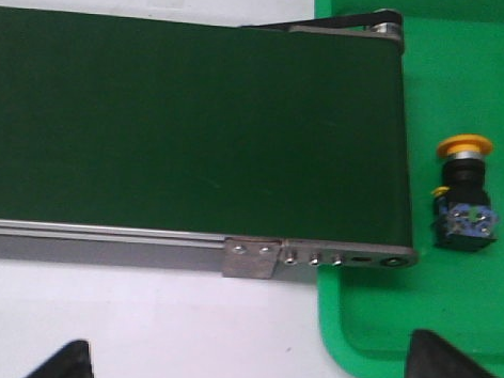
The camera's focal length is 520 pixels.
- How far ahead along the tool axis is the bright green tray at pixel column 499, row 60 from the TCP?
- about 14.5 in
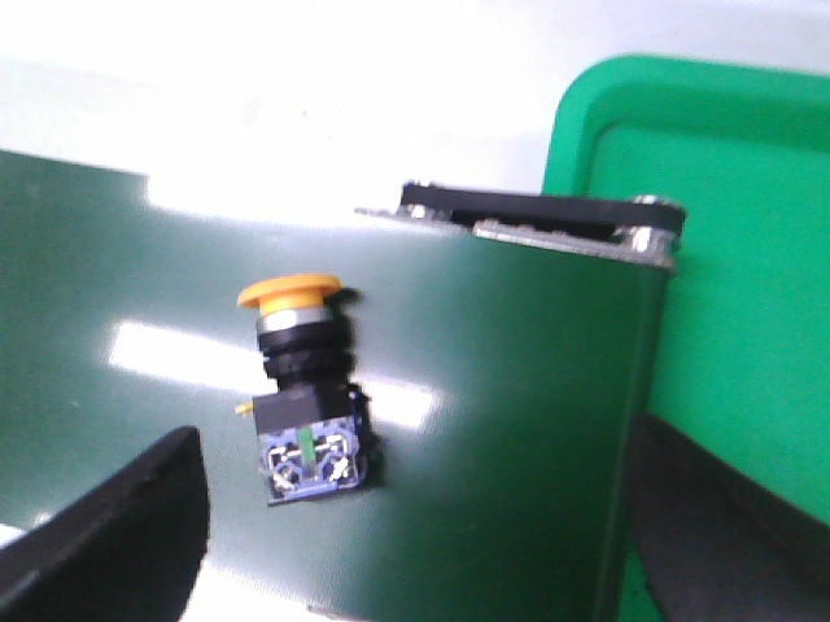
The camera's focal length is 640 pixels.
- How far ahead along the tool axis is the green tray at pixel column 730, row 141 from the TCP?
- about 8.6 in
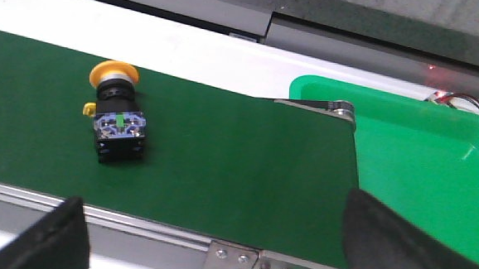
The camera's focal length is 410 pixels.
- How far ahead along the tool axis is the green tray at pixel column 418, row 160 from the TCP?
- about 12.2 in
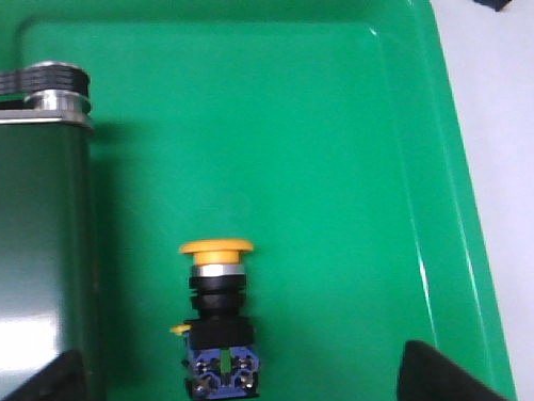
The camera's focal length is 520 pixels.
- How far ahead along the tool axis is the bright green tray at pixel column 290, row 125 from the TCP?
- about 8.8 in
